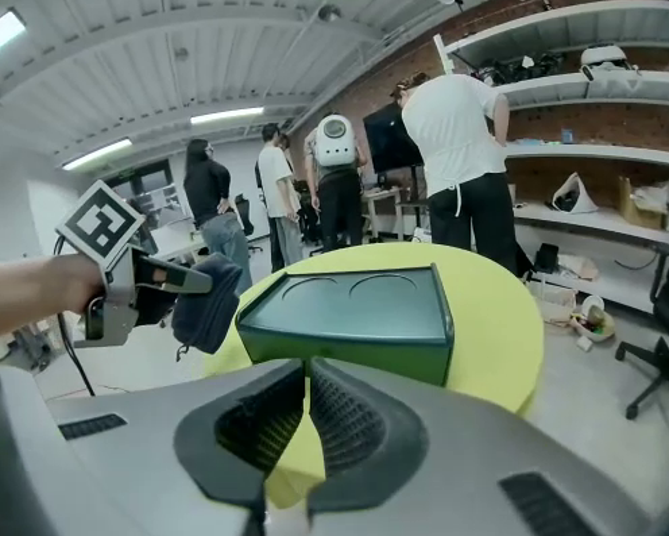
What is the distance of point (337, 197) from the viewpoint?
5.985 feet

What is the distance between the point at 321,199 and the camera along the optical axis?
6.124ft

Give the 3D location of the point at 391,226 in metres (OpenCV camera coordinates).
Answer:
(0.909, -0.649, 3.167)

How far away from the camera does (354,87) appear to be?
2706 millimetres

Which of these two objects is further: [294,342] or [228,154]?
[228,154]

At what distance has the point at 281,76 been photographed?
8.400 ft

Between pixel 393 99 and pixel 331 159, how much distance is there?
185.4 cm

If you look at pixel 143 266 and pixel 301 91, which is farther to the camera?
pixel 301 91

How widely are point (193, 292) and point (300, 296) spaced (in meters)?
0.148

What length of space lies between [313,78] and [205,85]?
76.23 inches

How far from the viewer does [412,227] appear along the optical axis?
9.367 feet

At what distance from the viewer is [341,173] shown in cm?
168.8

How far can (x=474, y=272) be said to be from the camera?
0.405 m

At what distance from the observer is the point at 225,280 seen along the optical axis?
0.904ft

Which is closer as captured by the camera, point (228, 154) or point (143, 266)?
point (143, 266)

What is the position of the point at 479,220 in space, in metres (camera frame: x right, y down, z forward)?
(0.763, -0.235, 0.960)

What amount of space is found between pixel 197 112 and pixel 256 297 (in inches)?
165.53

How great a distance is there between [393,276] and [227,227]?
1.464 m

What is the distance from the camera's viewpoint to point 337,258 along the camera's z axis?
0.651 meters

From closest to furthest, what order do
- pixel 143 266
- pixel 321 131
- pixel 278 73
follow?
1. pixel 143 266
2. pixel 321 131
3. pixel 278 73

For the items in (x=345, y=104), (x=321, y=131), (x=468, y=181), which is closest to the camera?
(x=468, y=181)

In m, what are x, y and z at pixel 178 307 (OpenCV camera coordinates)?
(-0.212, 0.057, 0.232)

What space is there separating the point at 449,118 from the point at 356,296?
1.034 m
